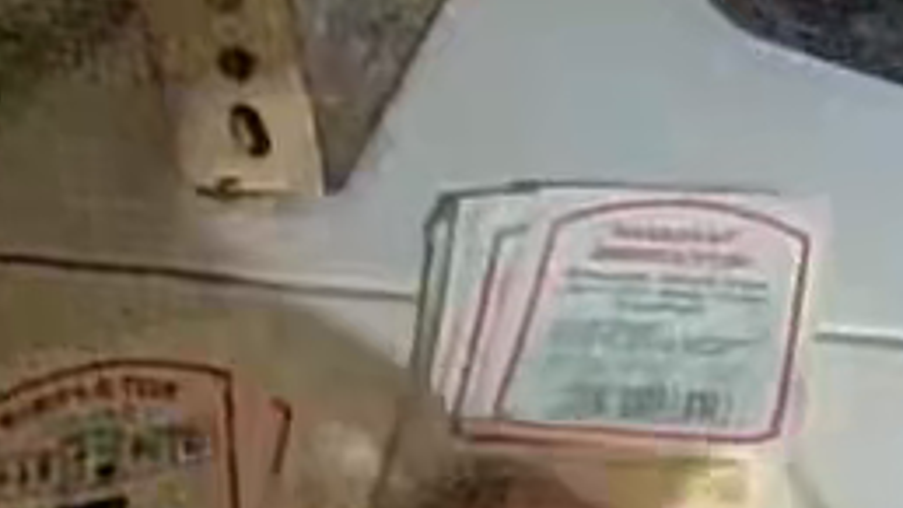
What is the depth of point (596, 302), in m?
0.405
